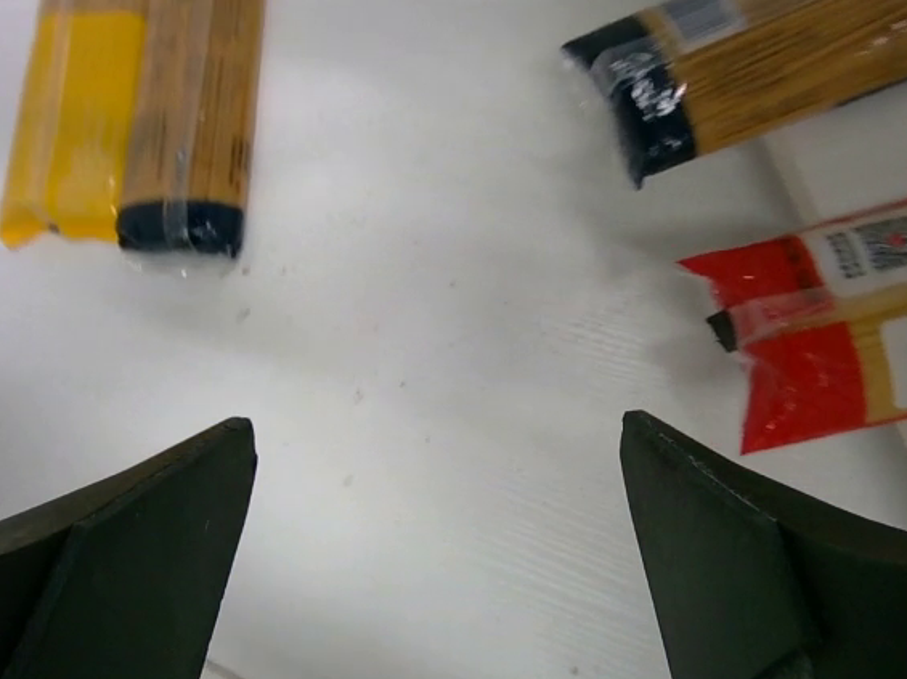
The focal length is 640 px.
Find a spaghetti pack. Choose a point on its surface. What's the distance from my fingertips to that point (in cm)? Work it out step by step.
Where the fingertips would meet: at (436, 427), depth ≈ 14.9 cm
Spaghetti pack: at (843, 312), depth ≈ 23.4 cm
Forward = object depth - fingertip depth = 23.4 - 14.9 = 8.5 cm
Right of the fingertips ≈ 14.8 cm
Down from the fingertips ≈ -3.1 cm
Distance = sqrt(forward^2 + right^2 + down^2) = sqrt(8.5^2 + 14.8^2 + (-3.1)^2) = 17.3 cm
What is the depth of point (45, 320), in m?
0.400
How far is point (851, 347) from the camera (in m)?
0.231
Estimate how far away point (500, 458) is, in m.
0.335
